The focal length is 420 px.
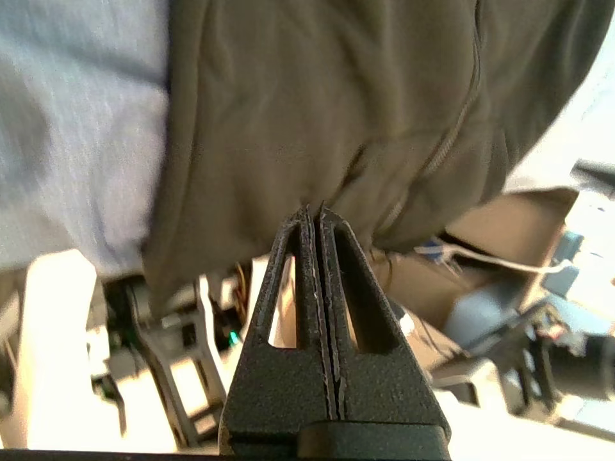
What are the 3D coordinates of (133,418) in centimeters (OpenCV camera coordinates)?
(-34.2, 37.0, 78.6)

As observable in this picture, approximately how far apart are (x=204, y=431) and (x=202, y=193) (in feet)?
2.173

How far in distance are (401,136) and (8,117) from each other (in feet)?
0.847

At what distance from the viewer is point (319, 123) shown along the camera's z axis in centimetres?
24.7

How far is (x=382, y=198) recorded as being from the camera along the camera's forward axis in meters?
0.375

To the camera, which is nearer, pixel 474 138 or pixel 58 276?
pixel 474 138

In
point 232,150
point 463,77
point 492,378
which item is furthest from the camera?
point 492,378

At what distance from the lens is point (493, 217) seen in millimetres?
1498

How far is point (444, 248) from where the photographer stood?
168.2cm

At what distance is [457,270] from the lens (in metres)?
1.658

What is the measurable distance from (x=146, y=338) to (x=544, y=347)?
2.012 ft

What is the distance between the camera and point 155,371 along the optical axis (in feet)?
2.385

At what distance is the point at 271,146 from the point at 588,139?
835 mm

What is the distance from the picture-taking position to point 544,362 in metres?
0.576

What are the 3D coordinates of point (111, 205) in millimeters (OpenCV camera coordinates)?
(-101, -13, 209)

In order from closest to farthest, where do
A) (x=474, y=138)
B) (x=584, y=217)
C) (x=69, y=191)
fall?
(x=69, y=191), (x=474, y=138), (x=584, y=217)

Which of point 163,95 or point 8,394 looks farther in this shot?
point 8,394

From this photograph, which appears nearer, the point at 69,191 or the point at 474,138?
the point at 69,191

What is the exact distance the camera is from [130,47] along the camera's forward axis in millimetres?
166

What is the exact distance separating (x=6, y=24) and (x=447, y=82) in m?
0.256

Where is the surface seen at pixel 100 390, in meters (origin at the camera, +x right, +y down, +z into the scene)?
(-0.354, 0.274, 0.683)

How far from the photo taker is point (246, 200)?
0.248 m

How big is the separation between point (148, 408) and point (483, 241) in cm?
123.4
